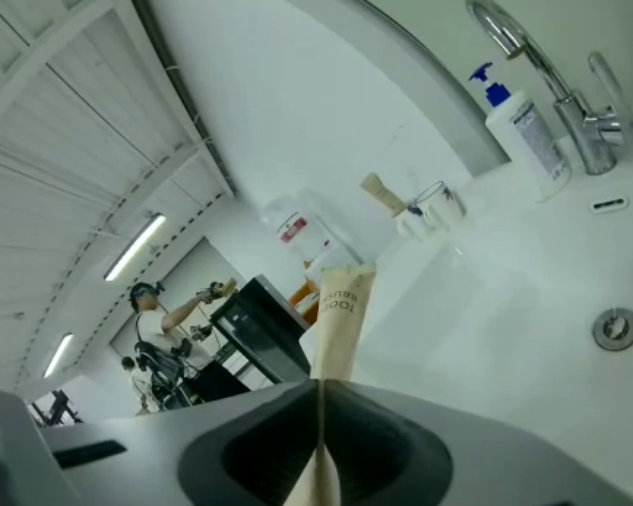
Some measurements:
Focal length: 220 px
distance from camera to the blue-topped pump bottle located at 516,130 (mm)? No need to be exact. Write numbers in words. Two hundred two millimetres
Can you tell me which is farther away, the spot at 186,89 or the spot at 262,287? The spot at 186,89
distance from camera to the spot at 290,217 (mm)? No need to be exact. Write numbers in words. One thousand three hundred eighty-six millimetres
In this picture, how far from the camera is the spot at 407,307 (mm)? No need to be exact. Write numbers in words. Three hundred sixty-nine millimetres
